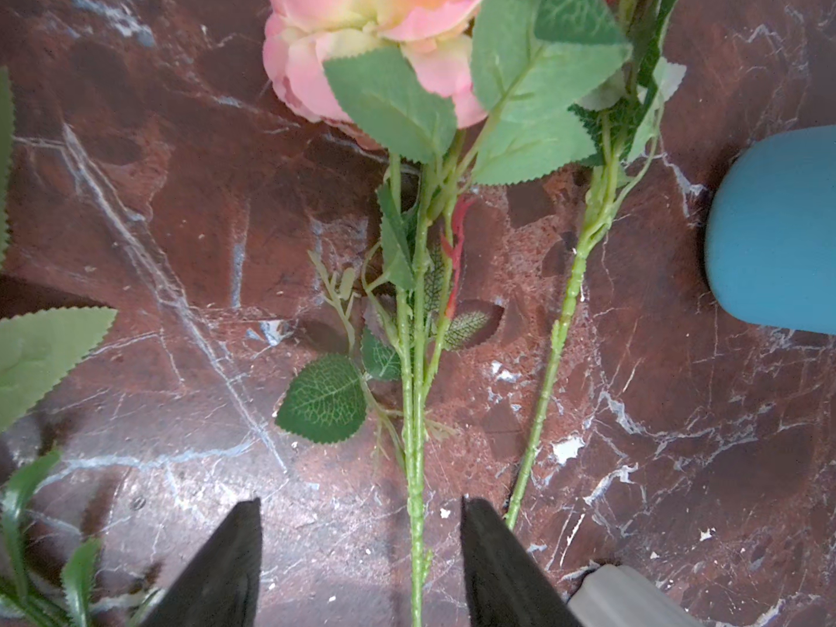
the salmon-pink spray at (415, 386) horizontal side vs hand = right
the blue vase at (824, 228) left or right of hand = right
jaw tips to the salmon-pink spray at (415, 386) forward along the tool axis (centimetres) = 6.4
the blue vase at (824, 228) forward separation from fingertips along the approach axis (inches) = 4.2
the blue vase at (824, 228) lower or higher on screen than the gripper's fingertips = higher
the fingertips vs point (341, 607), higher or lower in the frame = higher
